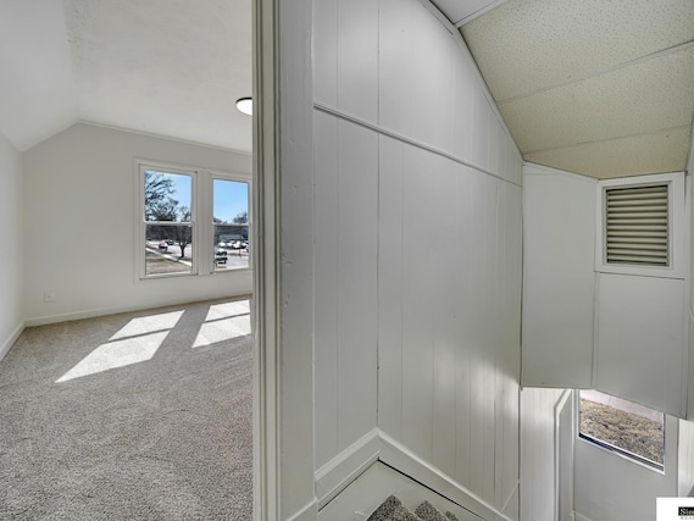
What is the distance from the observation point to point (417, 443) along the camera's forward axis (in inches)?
57.1

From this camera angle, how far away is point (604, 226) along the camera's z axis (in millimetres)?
2413

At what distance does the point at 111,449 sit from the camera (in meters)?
1.80

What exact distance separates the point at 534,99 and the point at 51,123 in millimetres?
4433

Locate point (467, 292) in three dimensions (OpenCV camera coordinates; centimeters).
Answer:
(69, 18, 183)

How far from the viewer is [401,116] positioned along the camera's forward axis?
1.35 meters

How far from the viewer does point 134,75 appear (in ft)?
9.15

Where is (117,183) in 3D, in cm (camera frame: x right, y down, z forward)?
(-291, -98, 425)

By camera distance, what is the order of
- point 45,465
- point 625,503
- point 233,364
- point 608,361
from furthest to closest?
1. point 625,503
2. point 233,364
3. point 608,361
4. point 45,465

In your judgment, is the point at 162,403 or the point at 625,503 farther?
the point at 625,503

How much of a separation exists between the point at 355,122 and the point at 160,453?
76.2 inches

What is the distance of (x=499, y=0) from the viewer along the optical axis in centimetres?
151

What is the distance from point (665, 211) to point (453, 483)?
2.28m

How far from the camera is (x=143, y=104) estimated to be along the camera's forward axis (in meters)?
3.43

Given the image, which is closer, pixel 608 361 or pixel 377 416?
pixel 377 416

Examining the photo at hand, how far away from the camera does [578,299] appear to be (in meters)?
2.48

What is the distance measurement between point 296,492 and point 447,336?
39.3 inches

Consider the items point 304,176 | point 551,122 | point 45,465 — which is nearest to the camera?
point 304,176

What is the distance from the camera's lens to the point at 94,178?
4.08m

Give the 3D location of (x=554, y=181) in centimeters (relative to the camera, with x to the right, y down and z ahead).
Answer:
(159, -61, 246)

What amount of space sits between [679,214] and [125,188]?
5.55m

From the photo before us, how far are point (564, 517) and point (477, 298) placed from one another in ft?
13.0

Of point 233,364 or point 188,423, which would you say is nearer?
point 188,423
